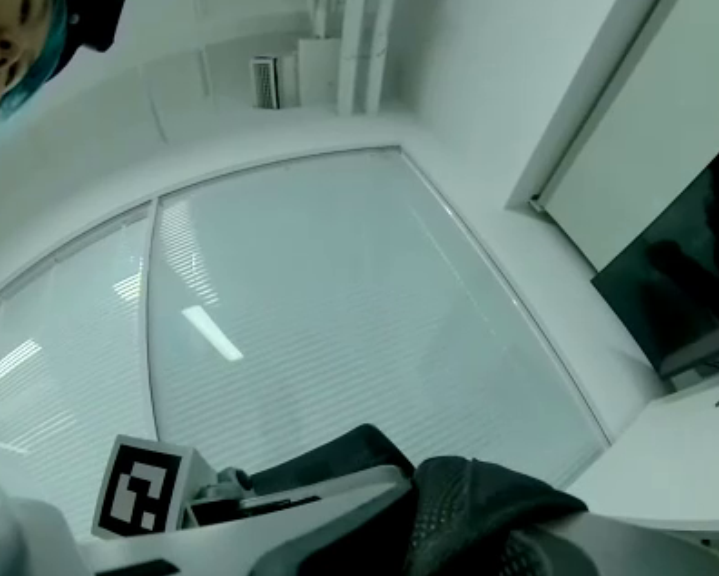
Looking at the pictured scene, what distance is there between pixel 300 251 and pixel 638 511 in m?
1.158

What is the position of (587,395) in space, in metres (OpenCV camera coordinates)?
(0.734, 0.328, 0.653)

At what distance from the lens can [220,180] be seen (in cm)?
127.9

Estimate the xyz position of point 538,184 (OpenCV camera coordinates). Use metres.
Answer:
(0.806, -0.528, 1.121)

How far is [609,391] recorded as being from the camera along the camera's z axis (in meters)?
0.653

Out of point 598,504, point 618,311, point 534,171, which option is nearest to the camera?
point 598,504

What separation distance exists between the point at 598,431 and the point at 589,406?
0.093 meters

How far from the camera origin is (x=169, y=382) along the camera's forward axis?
0.715m

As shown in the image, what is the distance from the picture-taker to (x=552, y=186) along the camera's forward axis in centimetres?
106.4

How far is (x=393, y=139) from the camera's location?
5.047 feet

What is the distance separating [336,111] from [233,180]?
904 mm

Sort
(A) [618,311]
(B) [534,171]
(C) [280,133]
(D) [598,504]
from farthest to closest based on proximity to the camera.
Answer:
(C) [280,133] > (B) [534,171] > (A) [618,311] > (D) [598,504]

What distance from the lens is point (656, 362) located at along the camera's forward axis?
18.58 inches

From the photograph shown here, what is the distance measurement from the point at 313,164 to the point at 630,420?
5.670ft

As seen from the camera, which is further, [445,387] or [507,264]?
[507,264]

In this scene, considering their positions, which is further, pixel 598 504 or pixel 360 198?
pixel 360 198

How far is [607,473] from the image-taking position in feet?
1.351

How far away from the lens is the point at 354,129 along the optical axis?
62.52 inches

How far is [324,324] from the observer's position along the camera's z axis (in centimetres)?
82.6

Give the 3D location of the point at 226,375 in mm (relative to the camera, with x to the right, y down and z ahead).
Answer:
(-377, 225, 730)

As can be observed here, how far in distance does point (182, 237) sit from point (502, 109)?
56.56 inches

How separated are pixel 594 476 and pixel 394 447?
0.604m

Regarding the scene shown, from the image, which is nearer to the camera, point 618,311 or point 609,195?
point 618,311
